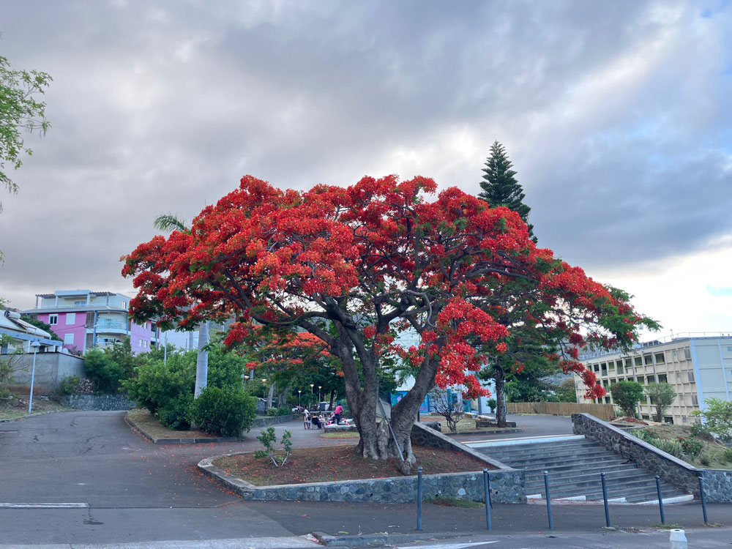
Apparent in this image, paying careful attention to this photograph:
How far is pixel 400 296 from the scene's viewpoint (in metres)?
14.7

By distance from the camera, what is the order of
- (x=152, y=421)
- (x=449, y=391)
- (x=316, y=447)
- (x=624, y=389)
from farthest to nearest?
1. (x=624, y=389)
2. (x=449, y=391)
3. (x=152, y=421)
4. (x=316, y=447)

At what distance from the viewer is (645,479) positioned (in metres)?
17.2

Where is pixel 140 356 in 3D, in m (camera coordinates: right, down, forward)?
(-17.74, 6.43, 43.31)

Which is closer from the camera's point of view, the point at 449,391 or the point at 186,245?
the point at 186,245

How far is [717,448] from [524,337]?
12.1 metres

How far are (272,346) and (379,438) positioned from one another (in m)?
4.88

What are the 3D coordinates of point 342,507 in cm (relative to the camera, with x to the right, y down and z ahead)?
(-48, 471, 1109)

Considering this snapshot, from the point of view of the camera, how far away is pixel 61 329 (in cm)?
6256

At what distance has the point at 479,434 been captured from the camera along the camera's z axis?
2420 centimetres

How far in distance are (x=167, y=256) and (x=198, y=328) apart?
5332 mm

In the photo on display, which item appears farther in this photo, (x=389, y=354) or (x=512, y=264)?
(x=389, y=354)

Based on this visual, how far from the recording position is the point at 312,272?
11258 mm

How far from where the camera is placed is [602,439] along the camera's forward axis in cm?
1947

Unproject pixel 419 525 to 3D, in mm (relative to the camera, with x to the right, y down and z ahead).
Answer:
(911, 4305, 9438)

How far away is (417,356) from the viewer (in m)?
11.9

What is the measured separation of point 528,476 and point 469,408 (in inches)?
1104

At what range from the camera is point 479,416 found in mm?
35906

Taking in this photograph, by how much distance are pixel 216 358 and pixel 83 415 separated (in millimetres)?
7554

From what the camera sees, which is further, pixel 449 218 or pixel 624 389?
pixel 624 389

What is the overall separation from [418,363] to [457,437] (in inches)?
465

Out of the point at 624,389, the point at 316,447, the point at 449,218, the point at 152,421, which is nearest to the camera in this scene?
the point at 449,218

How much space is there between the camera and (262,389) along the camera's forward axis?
135ft
